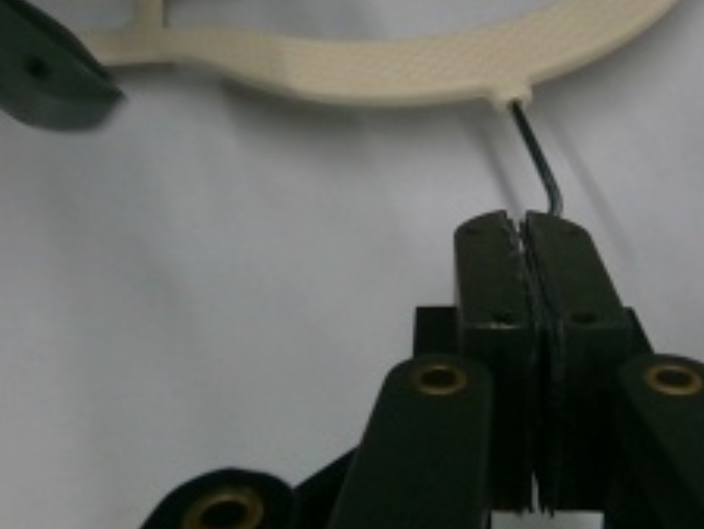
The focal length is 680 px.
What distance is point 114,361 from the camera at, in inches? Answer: Approximately 5.8 inches
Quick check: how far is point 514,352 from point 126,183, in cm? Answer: Approximately 11.7 centimeters
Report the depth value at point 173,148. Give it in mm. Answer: Approximately 167 millimeters
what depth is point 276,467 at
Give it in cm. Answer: Approximately 13.1 centimeters
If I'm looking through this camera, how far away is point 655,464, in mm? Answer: Approximately 59 millimeters
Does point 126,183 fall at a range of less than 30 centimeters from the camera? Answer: Yes
